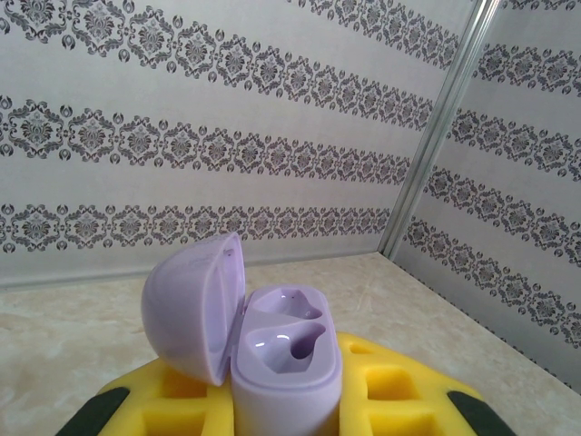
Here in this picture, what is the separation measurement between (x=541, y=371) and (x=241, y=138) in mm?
642

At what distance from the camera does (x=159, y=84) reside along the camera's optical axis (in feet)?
1.572

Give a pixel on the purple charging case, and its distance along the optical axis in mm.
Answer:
(289, 363), 72 mm

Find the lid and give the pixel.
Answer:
[192,307]

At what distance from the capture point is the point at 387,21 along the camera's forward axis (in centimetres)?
63.2

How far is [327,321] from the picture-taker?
7.9 cm

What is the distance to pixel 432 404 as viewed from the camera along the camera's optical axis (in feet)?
0.193

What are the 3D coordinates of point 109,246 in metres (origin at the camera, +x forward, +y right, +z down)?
(0.541, -0.266, 0.039)

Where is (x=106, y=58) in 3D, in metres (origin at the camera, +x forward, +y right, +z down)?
(0.433, -0.218, -0.199)

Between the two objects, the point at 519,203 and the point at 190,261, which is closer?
the point at 190,261

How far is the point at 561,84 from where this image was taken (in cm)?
63.7

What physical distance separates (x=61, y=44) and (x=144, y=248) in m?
0.302

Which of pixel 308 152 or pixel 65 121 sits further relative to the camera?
pixel 308 152

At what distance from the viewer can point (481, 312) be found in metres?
0.756

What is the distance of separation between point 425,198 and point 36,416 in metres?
0.814

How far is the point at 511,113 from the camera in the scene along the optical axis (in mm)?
703

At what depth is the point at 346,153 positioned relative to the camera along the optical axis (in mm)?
725

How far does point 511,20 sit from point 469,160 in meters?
0.279

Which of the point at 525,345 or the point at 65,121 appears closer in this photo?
the point at 65,121
